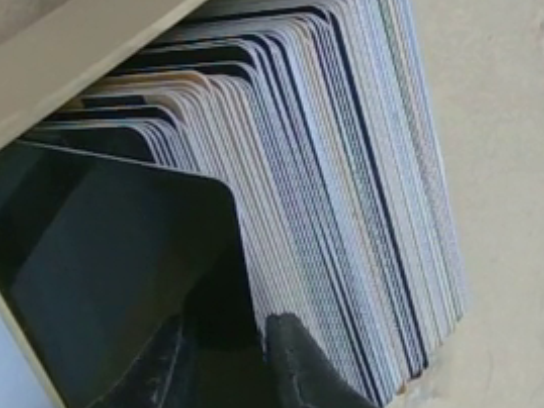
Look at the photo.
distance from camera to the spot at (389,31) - 16.0 cm.
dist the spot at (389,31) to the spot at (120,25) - 4.8 cm.
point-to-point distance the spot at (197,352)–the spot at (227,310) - 1.2 cm.
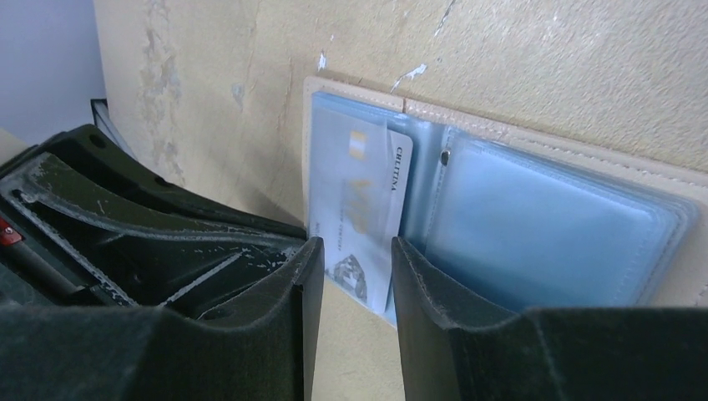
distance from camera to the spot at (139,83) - 36.4 cm.
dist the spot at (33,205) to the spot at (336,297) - 13.9 cm.
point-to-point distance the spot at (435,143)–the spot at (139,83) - 35.9 cm.
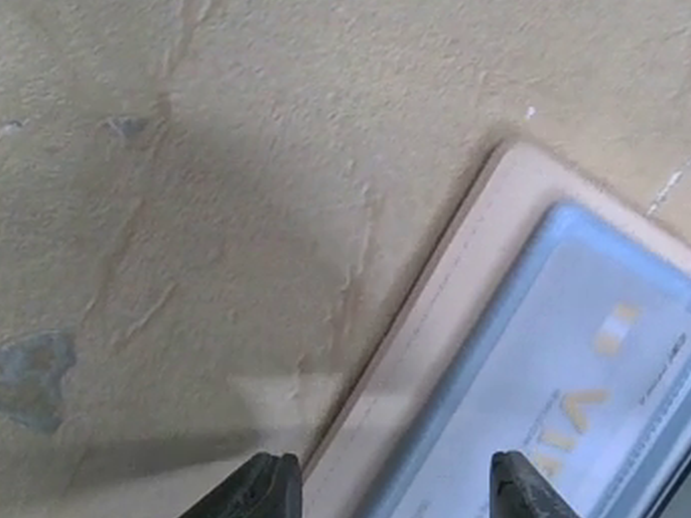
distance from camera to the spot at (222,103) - 13.1 cm.
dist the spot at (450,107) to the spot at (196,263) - 4.9 cm.
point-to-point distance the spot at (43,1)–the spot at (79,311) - 4.4 cm.
